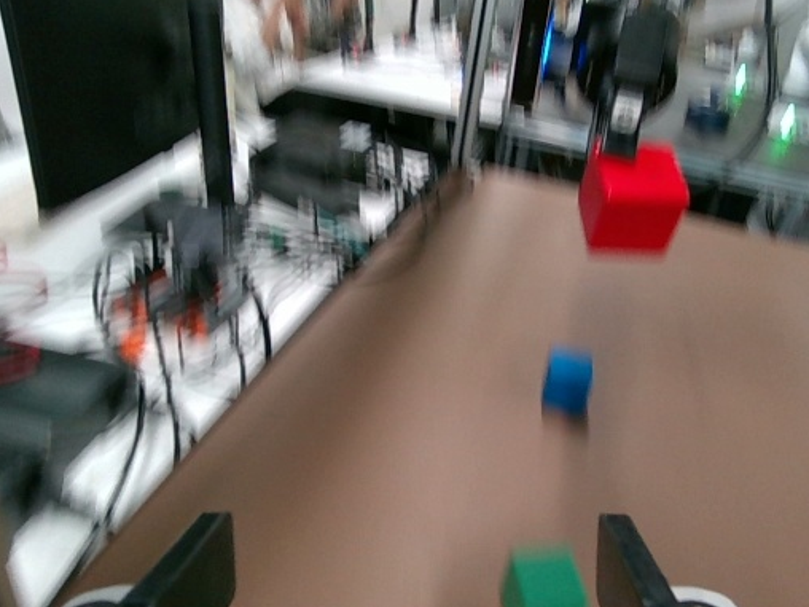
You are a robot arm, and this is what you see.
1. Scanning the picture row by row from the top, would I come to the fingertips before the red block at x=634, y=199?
no
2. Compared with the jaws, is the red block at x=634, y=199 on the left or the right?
right
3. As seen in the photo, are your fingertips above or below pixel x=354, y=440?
below
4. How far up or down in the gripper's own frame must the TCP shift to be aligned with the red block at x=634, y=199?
up: 10.2 centimetres
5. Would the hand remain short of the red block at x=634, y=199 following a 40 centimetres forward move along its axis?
no
